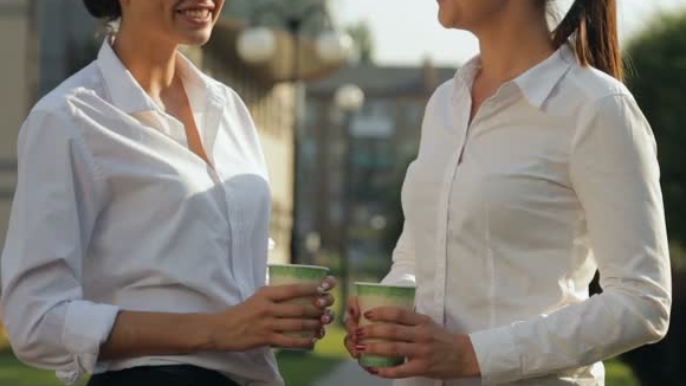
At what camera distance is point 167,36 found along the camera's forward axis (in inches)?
131

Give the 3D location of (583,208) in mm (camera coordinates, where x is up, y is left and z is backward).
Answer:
(-32, -478, -3066)

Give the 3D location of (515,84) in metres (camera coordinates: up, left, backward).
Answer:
(0.22, -0.35, -3.18)

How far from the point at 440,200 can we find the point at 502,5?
423 mm

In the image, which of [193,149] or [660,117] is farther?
[660,117]

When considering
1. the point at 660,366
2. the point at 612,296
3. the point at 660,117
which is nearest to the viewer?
the point at 612,296

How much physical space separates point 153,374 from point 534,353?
789 millimetres

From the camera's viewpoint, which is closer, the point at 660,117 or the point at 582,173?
the point at 582,173

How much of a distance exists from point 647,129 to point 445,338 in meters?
0.57

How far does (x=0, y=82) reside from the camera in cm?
3063

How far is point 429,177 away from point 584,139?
1.23 feet

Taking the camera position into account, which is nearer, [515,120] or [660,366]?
[515,120]

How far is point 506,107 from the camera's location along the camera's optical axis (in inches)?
126

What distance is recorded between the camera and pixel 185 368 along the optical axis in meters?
3.21

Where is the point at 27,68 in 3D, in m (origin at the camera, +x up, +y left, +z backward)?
(2.47, 6.23, -30.51)

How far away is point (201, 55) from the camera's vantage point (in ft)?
118

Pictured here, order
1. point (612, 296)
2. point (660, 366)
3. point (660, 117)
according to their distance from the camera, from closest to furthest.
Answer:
point (612, 296), point (660, 366), point (660, 117)

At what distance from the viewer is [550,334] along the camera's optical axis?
302 centimetres

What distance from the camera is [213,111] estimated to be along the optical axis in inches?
138

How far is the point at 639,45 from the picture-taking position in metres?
40.8

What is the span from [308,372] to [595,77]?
1726 centimetres

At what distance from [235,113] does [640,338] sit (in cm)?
114

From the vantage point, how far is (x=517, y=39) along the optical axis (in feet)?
10.6
